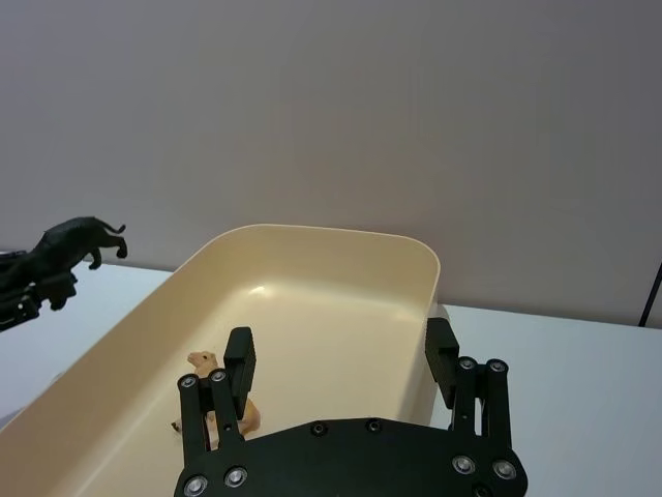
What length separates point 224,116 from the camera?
1.231 feet

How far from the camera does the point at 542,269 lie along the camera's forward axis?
0.36m

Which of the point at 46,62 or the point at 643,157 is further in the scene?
the point at 46,62

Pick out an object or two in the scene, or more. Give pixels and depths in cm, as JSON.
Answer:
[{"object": "black animal toy", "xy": [76, 244], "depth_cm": 32.5}]

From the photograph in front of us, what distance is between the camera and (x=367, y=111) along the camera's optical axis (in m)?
0.33

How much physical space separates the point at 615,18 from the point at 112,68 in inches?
15.87

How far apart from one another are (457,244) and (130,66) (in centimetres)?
34.5

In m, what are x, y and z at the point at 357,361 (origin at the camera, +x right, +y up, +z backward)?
(0.025, -0.102, -0.368)

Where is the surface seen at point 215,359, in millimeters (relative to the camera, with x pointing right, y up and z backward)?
(-102, -100, -365)

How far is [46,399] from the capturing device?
0.30 meters

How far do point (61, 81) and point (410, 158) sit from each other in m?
0.36

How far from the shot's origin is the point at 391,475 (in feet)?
0.33

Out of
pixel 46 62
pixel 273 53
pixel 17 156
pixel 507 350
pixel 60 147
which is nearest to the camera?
pixel 273 53

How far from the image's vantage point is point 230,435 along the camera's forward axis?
123 mm

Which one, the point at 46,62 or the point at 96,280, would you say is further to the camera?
the point at 96,280

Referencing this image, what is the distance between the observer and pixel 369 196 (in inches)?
14.85

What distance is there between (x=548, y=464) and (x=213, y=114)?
39.0cm

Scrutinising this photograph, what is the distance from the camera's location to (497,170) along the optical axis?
0.32 metres
